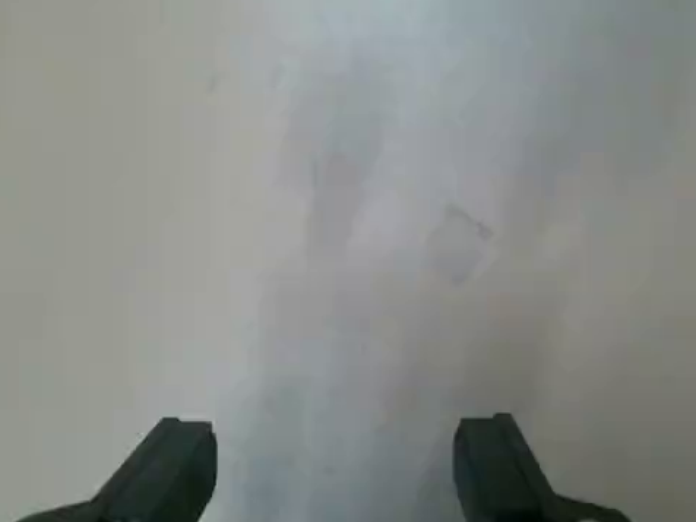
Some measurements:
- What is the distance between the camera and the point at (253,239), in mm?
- About 261 millimeters
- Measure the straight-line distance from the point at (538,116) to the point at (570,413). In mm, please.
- About 136 millimeters
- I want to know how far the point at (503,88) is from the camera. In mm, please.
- About 240 millimeters
